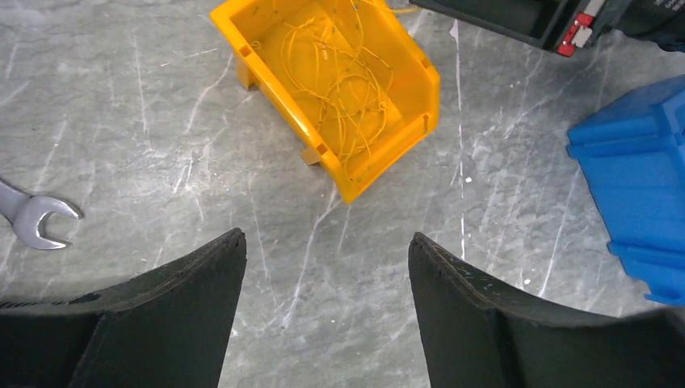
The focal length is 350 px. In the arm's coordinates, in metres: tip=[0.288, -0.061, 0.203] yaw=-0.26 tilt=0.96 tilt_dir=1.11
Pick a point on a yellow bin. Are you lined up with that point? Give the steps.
Yellow bin: at (329, 56)
Spot straight below the gripper: (282, 222)
Error right in the image ≈ 0.042 m
Error up in the image ≈ 0.162 m
Image right, in the arm's axes = (cos(yaw), sin(yaw)) = (cos(-0.26), sin(-0.26)) = (0.966, -0.257)
Image up, in the arm's axes = (-sin(yaw), cos(yaw)) = (0.257, 0.966)
Move = error right * image right + error up * image up = 0.042 * (0.966, -0.257) + 0.162 * (0.257, 0.966) = (0.082, 0.146) m
New position = tip + move = (0.288, -0.061) + (0.082, 0.146) = (0.370, 0.085) m
Length of the move = sqrt(0.082^2 + 0.146^2) = 0.167 m
Lined up (within 0.02 m)? 0.167 >= 0.02, so no
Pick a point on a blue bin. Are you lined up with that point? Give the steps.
Blue bin: at (626, 147)
Spot straight below the gripper: (282, 222)
Error right in the image ≈ 0.338 m
Error up in the image ≈ 0.079 m
Image right, in the arm's axes = (cos(yaw), sin(yaw)) = (cos(-0.26), sin(-0.26)) = (0.966, -0.257)
Image up, in the arm's axes = (-sin(yaw), cos(yaw)) = (0.257, 0.966)
Move = error right * image right + error up * image up = 0.338 * (0.966, -0.257) + 0.079 * (0.257, 0.966) = (0.347, -0.011) m
New position = tip + move = (0.288, -0.061) + (0.347, -0.011) = (0.635, -0.072) m
Length of the move = sqrt(0.347^2 + (-0.011)^2) = 0.347 m
Lined up (within 0.02 m)? 0.347 >= 0.02, so no
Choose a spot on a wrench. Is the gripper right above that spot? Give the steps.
Wrench: at (27, 209)
Spot straight below the gripper: (282, 222)
Error right in the image ≈ -0.203 m
Error up in the image ≈ 0.010 m
Image right, in the arm's axes = (cos(yaw), sin(yaw)) = (cos(-0.26), sin(-0.26)) = (0.966, -0.257)
Image up, in the arm's axes = (-sin(yaw), cos(yaw)) = (0.257, 0.966)
Move = error right * image right + error up * image up = -0.203 * (0.966, -0.257) + 0.010 * (0.257, 0.966) = (-0.194, 0.062) m
New position = tip + move = (0.288, -0.061) + (-0.194, 0.062) = (0.094, 0.001) m
Length of the move = sqrt((-0.194)^2 + 0.062^2) = 0.204 m
Lined up (within 0.02 m)? 0.204 >= 0.02, so no
